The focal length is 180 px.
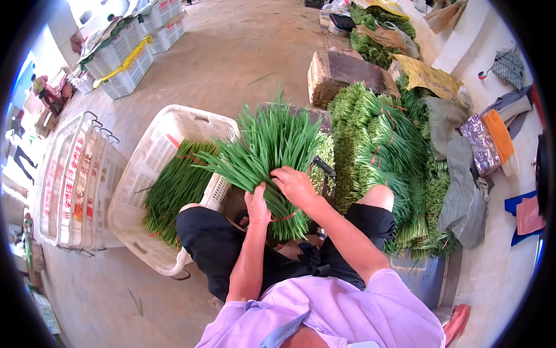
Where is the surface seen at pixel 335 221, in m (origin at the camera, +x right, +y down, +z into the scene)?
(0.144, 0.117, 0.423)

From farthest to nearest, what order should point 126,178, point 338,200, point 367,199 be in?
point 338,200
point 126,178
point 367,199

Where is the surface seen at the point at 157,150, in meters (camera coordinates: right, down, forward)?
(-0.633, -0.125, 0.784)

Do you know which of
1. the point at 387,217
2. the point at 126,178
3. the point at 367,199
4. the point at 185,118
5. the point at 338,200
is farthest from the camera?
the point at 338,200

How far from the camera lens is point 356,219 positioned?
1.698ft

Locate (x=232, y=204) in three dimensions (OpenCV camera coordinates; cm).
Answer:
(-23.3, 15.6, 88.7)

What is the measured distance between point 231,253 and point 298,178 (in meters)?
0.27

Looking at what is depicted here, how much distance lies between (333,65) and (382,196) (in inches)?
36.39

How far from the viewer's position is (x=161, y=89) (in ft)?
4.09

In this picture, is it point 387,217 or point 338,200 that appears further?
point 338,200

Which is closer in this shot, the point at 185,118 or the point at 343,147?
the point at 185,118

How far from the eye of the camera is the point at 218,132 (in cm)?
79.2

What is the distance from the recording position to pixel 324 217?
42.9 centimetres

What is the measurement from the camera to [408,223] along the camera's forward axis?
2.607 ft

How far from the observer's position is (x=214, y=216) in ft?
1.60

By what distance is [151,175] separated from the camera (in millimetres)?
790

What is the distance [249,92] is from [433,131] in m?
1.24

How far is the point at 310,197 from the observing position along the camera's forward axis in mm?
442

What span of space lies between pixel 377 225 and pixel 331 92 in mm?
896

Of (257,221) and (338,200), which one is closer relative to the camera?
(257,221)

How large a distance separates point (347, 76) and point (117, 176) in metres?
1.56

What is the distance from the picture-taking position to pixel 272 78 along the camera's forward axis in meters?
1.29

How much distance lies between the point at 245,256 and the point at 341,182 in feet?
2.15
